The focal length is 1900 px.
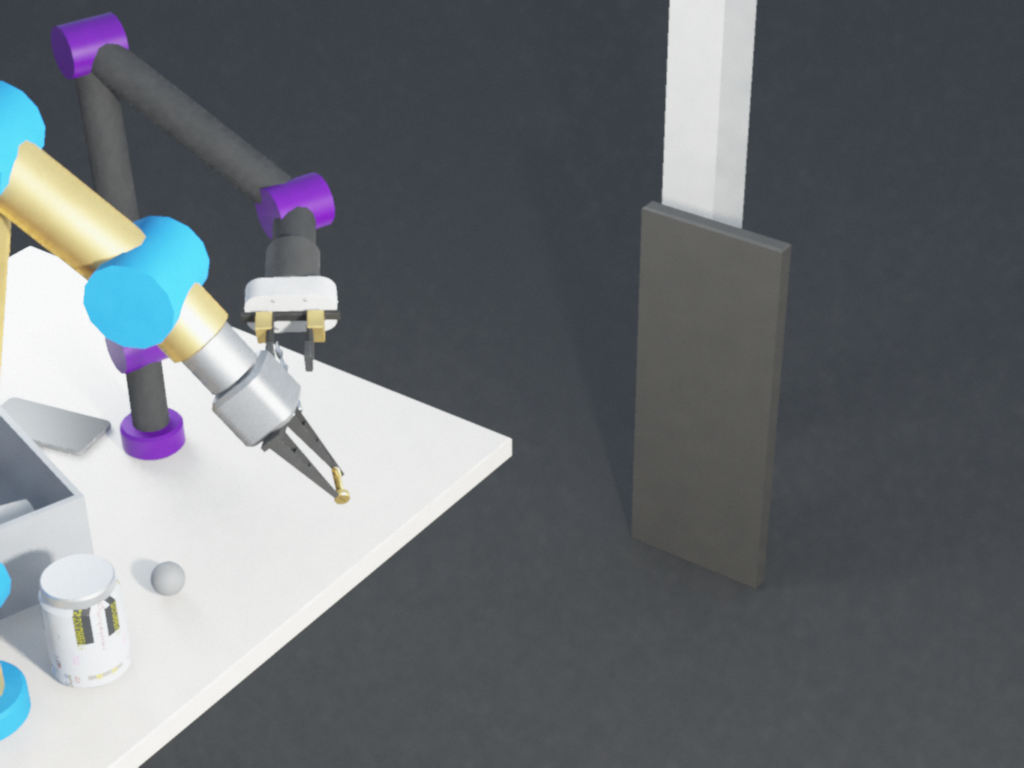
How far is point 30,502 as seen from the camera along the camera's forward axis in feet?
7.598

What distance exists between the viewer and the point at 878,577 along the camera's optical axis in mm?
3557

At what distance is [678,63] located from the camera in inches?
134.82

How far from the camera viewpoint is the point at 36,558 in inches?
84.78

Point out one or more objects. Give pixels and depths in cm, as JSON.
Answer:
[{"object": "jar", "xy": [84, 621], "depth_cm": 200.8}, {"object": "ball", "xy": [168, 578], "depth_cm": 216.9}]

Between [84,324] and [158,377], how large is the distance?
0.366 m

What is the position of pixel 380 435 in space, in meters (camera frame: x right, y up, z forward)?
(-0.170, -0.067, 2.458)

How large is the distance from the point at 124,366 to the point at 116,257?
0.718m

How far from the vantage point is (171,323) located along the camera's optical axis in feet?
5.395

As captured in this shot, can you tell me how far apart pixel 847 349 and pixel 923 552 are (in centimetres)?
72.0

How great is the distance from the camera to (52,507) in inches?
84.17

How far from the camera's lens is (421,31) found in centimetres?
571.9

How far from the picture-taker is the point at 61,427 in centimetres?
246.6

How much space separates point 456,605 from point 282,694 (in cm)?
37.9

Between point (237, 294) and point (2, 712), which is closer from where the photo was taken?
point (2, 712)

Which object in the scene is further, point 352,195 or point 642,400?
point 352,195

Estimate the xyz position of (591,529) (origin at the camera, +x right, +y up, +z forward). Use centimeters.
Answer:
(15.4, -28.2, 368.6)

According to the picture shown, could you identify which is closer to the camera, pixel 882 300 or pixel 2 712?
pixel 2 712
